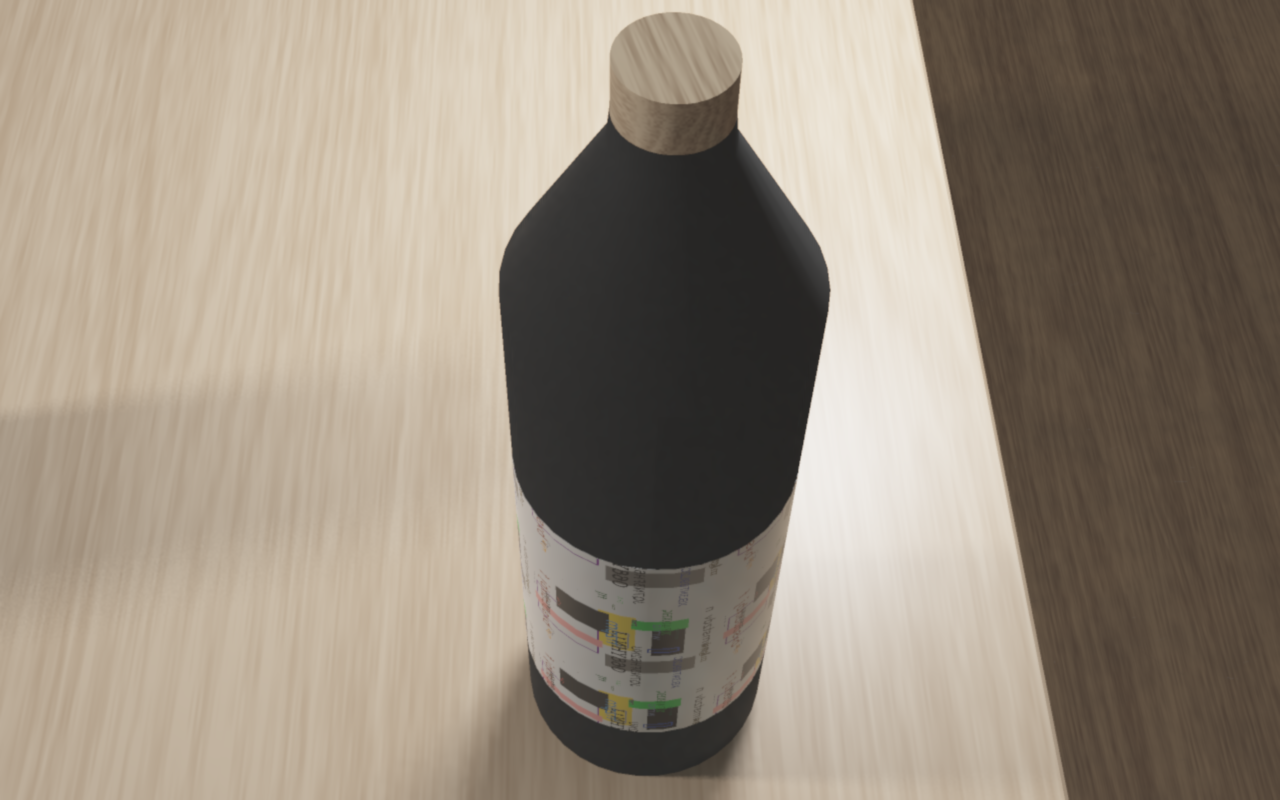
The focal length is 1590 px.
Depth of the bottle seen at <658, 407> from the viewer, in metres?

0.394

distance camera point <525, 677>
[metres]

0.607

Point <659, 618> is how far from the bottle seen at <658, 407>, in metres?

0.110

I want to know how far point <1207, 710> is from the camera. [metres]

1.515

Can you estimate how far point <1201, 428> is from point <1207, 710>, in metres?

0.332

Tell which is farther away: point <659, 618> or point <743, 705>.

point <743, 705>

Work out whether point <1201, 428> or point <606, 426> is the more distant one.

point <1201, 428>

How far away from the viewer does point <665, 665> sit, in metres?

0.510

